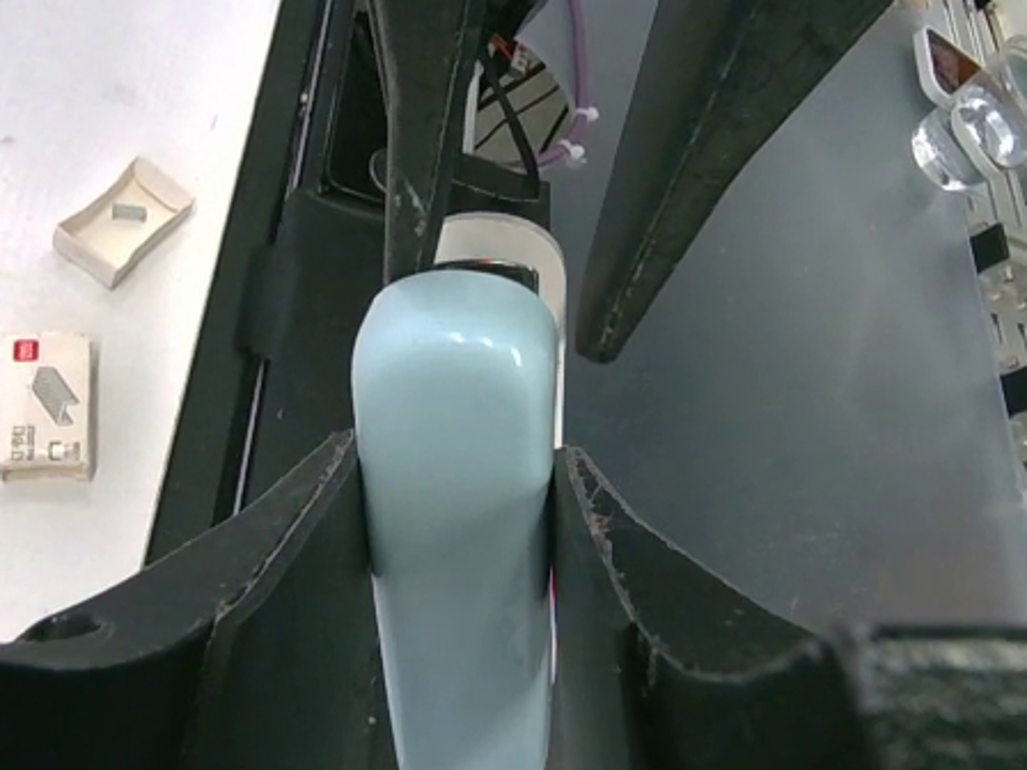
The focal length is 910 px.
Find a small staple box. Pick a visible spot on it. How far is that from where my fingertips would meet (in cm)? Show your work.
Where the fingertips would meet: pixel (457, 462), depth ≈ 14.9 cm
Small staple box: pixel (46, 372), depth ≈ 33.0 cm
Ahead = object depth − fingertip depth = 33.0 − 14.9 = 18.1 cm
Right of the fingertips ≈ -15.7 cm
Down from the fingertips ≈ -1.2 cm
Straight-line distance = √(ahead² + right² + down²) = √(18.1² + (-15.7)² + (-1.2)²) = 24.0 cm
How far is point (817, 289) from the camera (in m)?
0.581
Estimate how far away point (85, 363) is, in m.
0.338
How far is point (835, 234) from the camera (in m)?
0.612
